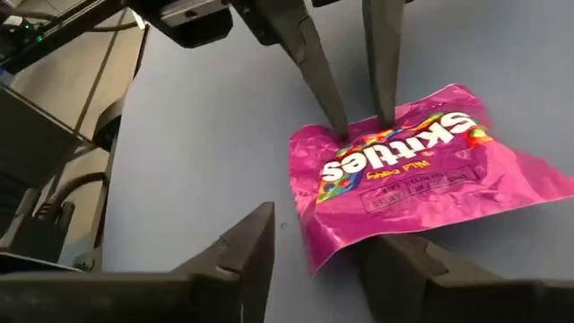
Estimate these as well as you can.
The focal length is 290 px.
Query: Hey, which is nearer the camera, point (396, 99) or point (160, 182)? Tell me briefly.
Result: Looks like point (396, 99).
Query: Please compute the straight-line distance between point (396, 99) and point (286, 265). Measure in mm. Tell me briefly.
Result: Around 87 millimetres.
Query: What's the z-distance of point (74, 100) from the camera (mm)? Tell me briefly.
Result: Roughly 2327 millimetres.
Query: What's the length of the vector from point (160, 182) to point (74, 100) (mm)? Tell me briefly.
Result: Estimated: 2767 millimetres.
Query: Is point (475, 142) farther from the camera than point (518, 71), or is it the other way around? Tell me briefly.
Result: My answer is point (518, 71).
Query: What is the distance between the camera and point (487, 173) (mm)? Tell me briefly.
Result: The depth is 80 millimetres.
